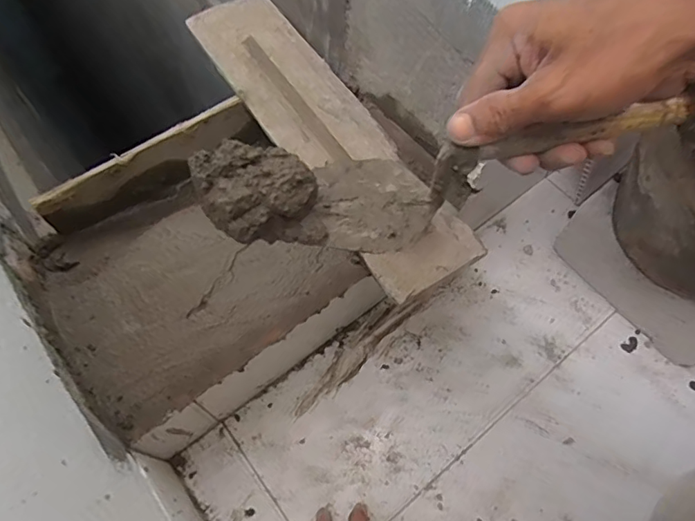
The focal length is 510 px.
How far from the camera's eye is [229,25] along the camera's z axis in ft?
2.048

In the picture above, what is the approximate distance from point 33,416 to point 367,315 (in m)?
0.342

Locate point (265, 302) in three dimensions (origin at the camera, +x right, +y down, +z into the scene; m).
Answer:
(-0.075, 0.039, 0.476)

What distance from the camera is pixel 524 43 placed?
24.1 cm

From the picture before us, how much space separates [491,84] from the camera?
265mm

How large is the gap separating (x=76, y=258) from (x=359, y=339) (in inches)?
12.23

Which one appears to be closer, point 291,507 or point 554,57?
point 554,57

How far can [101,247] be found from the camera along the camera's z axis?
21.99 inches

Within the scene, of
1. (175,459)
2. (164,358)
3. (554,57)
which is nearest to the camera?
(554,57)

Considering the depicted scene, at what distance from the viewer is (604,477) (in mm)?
493

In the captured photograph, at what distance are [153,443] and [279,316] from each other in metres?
0.152

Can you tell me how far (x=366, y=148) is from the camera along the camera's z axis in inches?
19.02

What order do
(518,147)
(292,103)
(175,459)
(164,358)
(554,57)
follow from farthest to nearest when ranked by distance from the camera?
(292,103) > (175,459) > (164,358) > (518,147) > (554,57)

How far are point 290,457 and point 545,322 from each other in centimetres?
31.5

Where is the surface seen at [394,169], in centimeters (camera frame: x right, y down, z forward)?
(3.1, -6.0, 33.8)

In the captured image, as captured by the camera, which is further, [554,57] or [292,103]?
[292,103]

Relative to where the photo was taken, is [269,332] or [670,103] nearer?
[670,103]

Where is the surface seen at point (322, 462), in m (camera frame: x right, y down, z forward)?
(-0.024, 0.199, 0.506)

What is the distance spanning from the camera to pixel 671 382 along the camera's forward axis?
0.537 metres

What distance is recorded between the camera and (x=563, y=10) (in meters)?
0.226

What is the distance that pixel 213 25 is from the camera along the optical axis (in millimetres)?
630

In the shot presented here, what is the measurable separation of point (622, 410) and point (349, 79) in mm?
475

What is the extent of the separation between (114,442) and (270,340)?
0.142 metres
